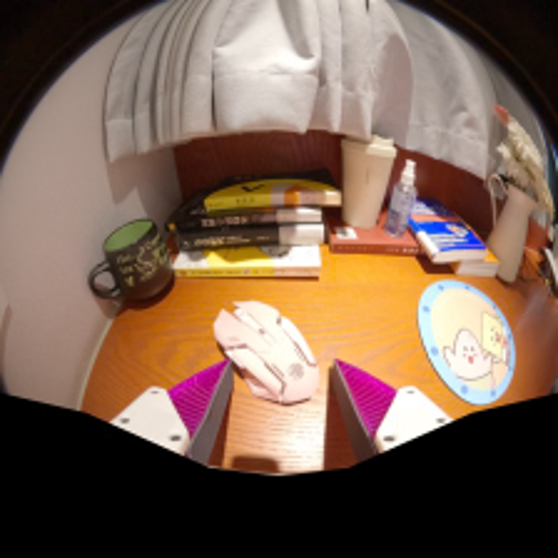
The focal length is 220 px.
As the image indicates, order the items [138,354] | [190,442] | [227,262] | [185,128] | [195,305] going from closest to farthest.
[190,442] → [185,128] → [138,354] → [195,305] → [227,262]

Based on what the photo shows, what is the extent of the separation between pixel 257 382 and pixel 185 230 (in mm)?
246

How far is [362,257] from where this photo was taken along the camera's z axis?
331 mm

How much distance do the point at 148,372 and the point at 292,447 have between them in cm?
16.9

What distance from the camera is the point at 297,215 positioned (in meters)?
0.292

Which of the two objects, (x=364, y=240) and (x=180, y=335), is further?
(x=364, y=240)

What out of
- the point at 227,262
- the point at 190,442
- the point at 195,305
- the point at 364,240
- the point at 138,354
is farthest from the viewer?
the point at 364,240

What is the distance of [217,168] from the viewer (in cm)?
40.5

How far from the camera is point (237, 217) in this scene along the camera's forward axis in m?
0.299

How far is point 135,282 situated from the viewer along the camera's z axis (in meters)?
0.228

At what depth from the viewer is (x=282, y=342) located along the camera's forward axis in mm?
183

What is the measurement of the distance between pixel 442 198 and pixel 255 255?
0.481 m

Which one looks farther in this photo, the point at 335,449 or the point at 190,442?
the point at 335,449

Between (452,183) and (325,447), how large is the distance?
591 millimetres

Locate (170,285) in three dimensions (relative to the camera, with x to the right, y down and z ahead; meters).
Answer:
(-0.162, 0.010, 0.297)

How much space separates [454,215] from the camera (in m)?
0.344

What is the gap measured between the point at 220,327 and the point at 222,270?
0.101m

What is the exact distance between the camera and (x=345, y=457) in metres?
0.129

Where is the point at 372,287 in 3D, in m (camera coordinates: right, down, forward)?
(0.128, 0.013, 0.281)

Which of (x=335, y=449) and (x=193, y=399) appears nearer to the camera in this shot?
(x=193, y=399)

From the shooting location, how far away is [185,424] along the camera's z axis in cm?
7.3

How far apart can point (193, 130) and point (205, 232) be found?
15.7 centimetres

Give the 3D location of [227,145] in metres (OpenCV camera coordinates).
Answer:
(-0.104, -0.268, 0.373)
